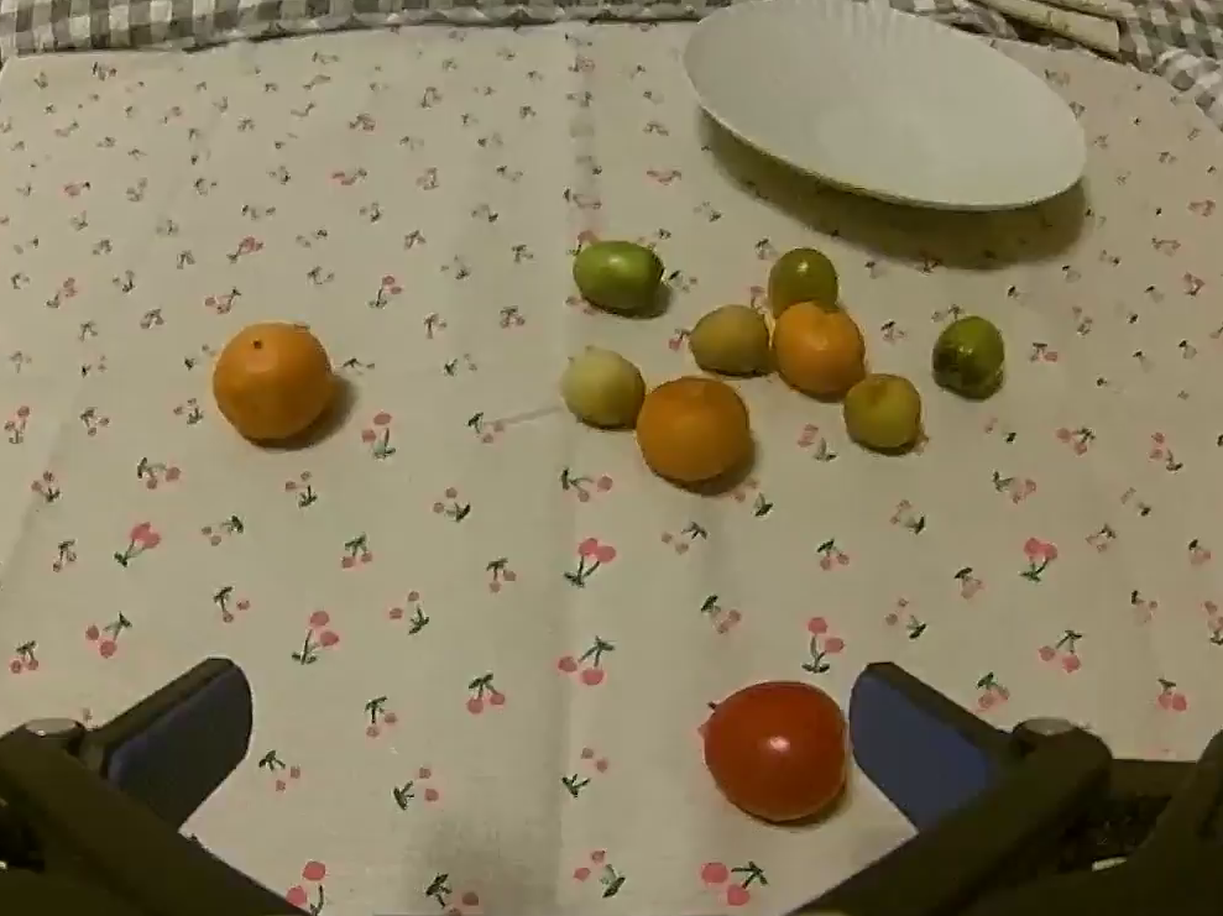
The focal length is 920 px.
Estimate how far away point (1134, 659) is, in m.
0.250
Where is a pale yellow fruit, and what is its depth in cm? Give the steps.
Location: (600, 383)
Opposite edges: (591, 424), (615, 353)
Span in the image = √((615 - 591)² + (424 - 353)²) = 75 px
Actual span ≈ 2.5 cm
Depth = focal length · actual span / span in the image = 920 · 2.5 / 75 = 30.7 cm
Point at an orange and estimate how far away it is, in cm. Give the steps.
Location: (270, 377)
Opposite edges: (231, 423), (315, 339)
Span in the image = √((315 - 231)² + (423 - 339)²) = 119 px
Actual span ≈ 4.1 cm
Depth = focal length · actual span / span in the image = 920 · 4.1 / 119 = 31.7 cm
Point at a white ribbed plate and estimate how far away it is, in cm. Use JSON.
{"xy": [888, 104], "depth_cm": 45.6}
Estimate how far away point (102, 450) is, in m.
0.311
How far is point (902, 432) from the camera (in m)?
0.299
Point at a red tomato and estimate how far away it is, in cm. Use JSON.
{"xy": [772, 741], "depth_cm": 21.6}
